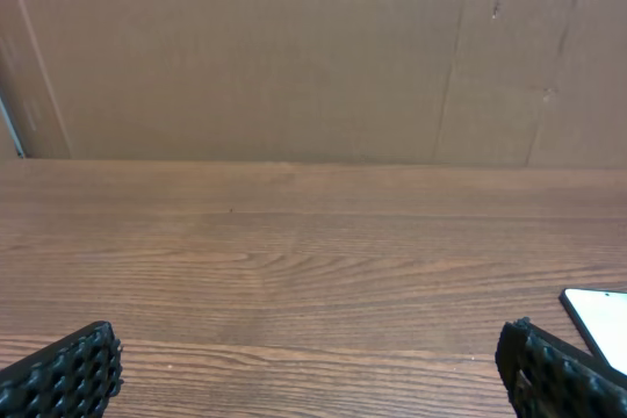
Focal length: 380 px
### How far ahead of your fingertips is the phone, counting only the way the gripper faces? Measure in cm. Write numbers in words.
Seventeen centimetres

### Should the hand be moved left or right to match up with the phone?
Right

